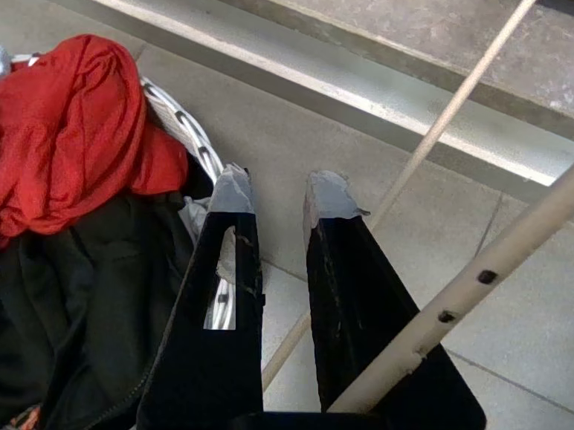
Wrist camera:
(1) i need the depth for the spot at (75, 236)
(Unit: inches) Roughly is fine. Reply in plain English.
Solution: The distance between the lens and the spot at (75, 236) is 16 in.
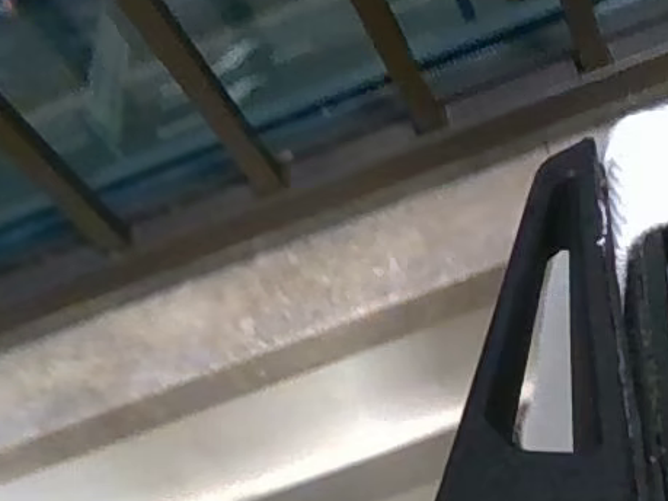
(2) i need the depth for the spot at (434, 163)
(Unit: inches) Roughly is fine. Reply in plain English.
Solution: The distance between the lens and the spot at (434, 163) is 29 in.
